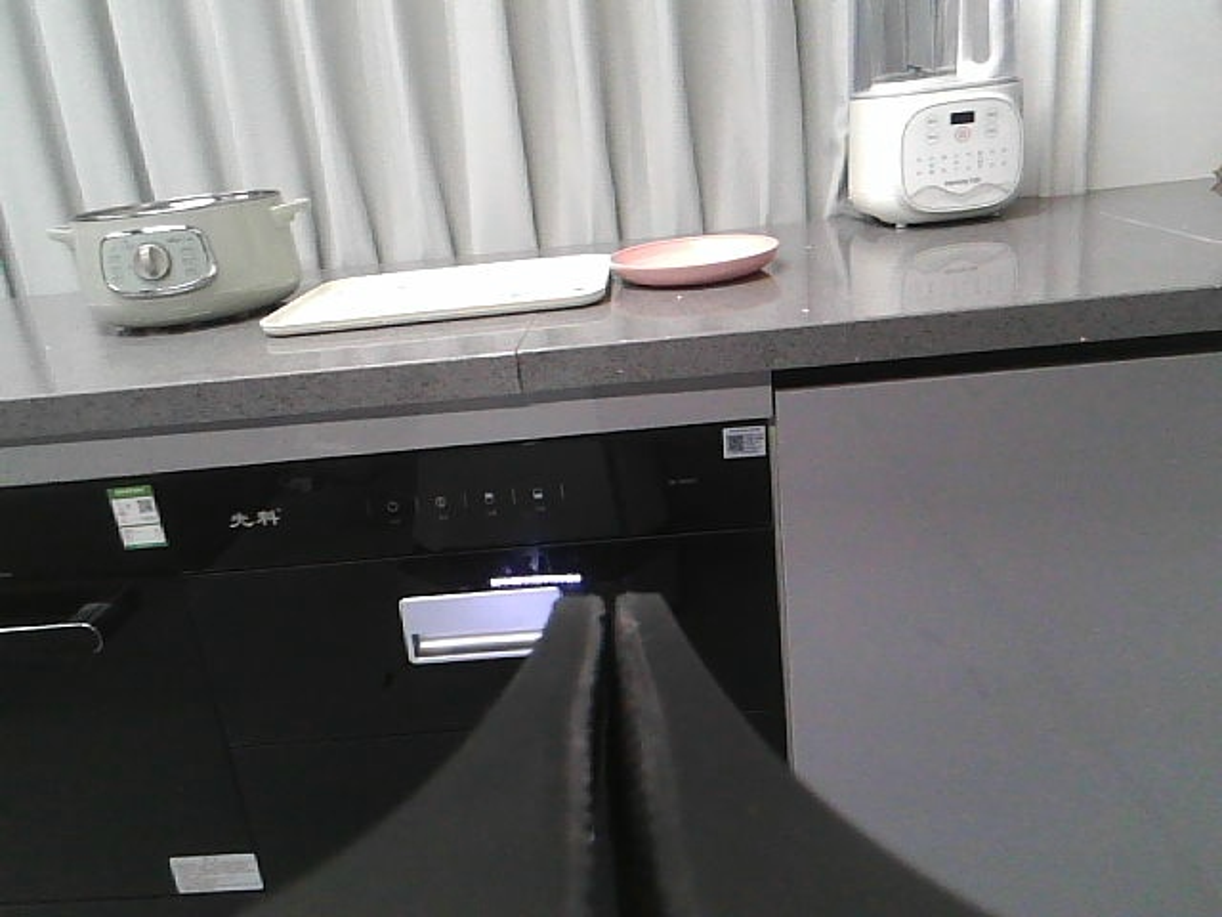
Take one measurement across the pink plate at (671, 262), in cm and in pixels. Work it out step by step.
Actual span ≈ 18.2 cm
Edge pixels: (611, 268), (773, 253)
Apparent span = √((773 − 611)² + (268 − 253)²) = 163 px
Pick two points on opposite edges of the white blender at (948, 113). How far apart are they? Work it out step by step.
Actual span ≈ 21.0 cm
Edge pixels: (850, 113), (1020, 113)
Apparent span = 1020 − 850 = 170 px
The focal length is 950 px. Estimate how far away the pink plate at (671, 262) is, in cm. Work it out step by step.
Depth = focal length × actual span / apparent span = 950 × 18.2 / 163 = 106.1 cm
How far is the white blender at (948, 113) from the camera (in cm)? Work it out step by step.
Depth = focal length × actual span / apparent span = 950 × 21.0 / 170 = 117.4 cm
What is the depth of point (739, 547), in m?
0.923
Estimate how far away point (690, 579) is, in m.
0.938
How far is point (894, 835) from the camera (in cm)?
102.8
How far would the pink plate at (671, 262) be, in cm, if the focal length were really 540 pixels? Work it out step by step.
Depth = focal length × actual span / apparent span = 540 × 18.2 / 163 = 60.3 cm
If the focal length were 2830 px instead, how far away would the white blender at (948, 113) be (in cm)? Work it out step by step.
Depth = focal length × actual span / apparent span = 2830 × 21.0 / 170 = 349.6 cm
